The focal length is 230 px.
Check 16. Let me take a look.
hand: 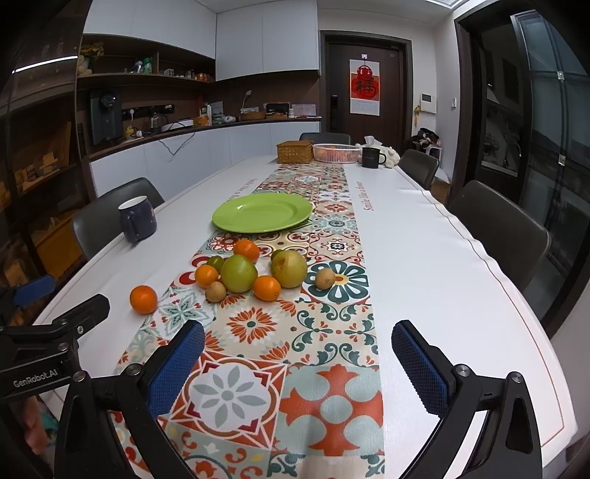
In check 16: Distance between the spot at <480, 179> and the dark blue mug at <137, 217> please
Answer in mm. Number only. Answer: 2333
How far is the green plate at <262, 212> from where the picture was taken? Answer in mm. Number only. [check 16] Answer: 510
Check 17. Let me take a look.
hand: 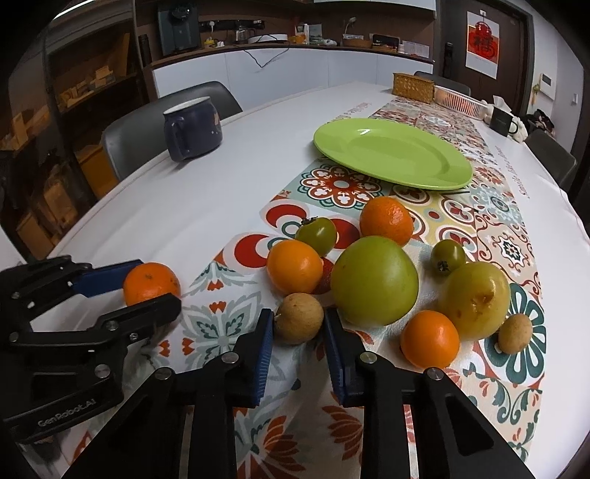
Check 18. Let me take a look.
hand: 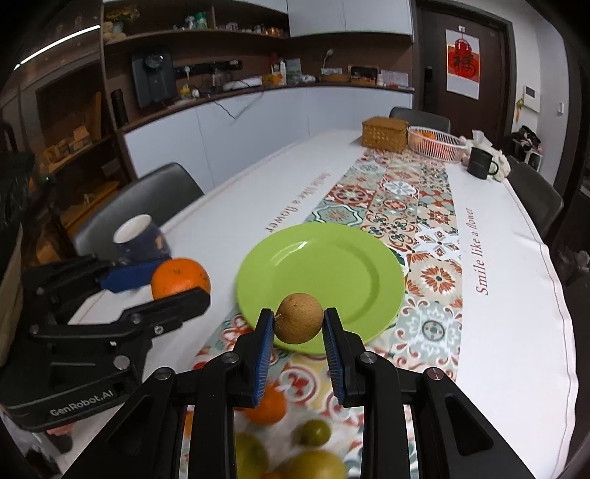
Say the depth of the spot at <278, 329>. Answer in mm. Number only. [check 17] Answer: 107
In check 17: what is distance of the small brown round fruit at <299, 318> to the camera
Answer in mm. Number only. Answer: 103
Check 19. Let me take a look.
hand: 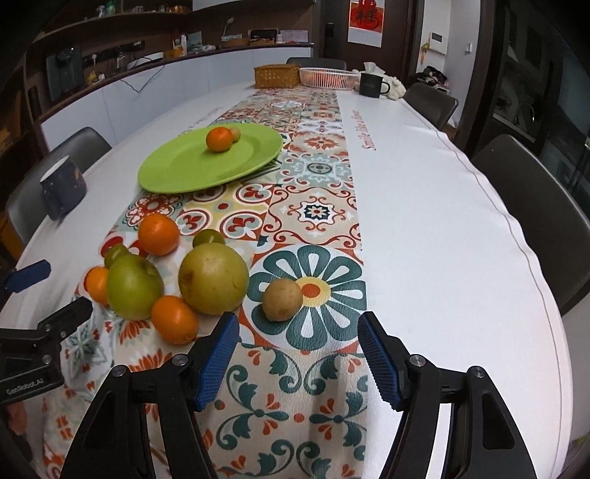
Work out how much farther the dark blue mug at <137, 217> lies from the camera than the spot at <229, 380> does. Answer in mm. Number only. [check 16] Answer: 214
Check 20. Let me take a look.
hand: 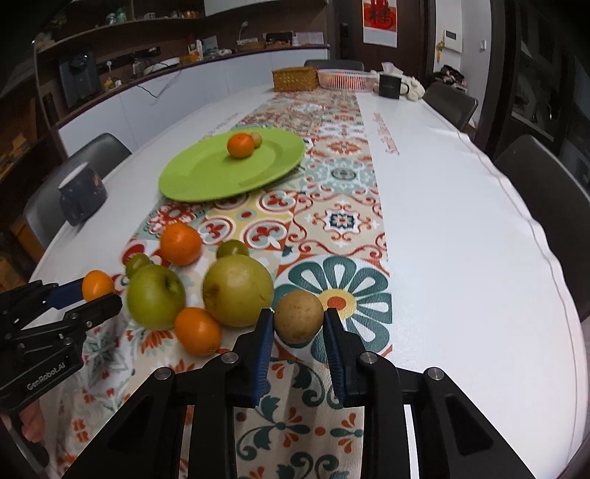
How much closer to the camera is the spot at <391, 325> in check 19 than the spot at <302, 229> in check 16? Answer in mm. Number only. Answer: 290
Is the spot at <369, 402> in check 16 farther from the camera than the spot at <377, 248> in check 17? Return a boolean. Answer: true
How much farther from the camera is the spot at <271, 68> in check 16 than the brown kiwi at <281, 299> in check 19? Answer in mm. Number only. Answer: 1413
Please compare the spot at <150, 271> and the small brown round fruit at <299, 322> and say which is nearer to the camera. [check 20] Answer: small brown round fruit at <299, 322>
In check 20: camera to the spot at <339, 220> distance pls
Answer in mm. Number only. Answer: 218
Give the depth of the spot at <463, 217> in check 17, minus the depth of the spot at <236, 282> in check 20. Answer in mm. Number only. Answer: 60
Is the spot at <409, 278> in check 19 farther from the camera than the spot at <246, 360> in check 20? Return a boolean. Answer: true
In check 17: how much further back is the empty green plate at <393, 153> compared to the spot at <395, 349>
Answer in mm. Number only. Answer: 150
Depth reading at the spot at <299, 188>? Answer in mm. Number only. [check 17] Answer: 220
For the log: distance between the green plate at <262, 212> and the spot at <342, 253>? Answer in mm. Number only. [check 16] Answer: 228
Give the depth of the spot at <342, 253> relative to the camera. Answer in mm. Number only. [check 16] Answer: 369
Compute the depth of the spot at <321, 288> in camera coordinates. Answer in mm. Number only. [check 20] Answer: 171
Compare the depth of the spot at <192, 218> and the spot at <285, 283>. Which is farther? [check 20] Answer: spot at <192, 218>
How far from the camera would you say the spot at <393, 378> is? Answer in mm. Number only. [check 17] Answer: 62
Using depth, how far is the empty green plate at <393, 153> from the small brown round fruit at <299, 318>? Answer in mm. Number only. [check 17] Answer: 263
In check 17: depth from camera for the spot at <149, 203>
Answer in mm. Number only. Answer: 231
